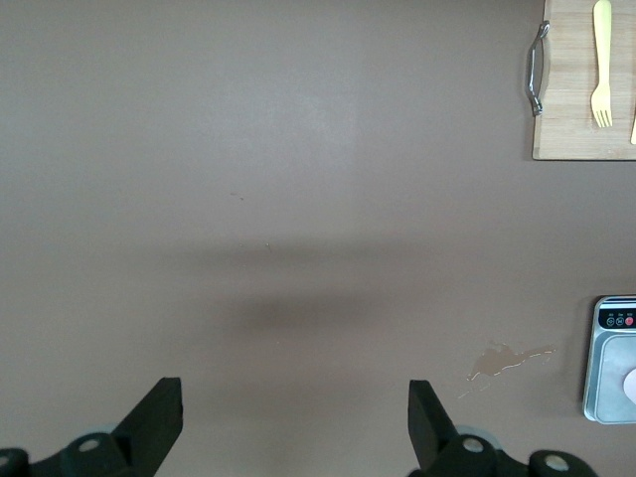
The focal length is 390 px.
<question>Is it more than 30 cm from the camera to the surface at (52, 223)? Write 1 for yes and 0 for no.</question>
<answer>1</answer>
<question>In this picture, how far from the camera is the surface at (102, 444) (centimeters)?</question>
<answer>10.4</answer>
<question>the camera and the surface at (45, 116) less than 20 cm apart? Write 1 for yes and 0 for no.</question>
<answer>0</answer>
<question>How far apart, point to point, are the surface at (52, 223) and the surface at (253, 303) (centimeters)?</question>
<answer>29.1</answer>
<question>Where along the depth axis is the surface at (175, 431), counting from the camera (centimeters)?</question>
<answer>14.5</answer>
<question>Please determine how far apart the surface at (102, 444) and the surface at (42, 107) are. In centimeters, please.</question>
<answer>53.3</answer>
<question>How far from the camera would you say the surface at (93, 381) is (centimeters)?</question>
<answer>55.9</answer>
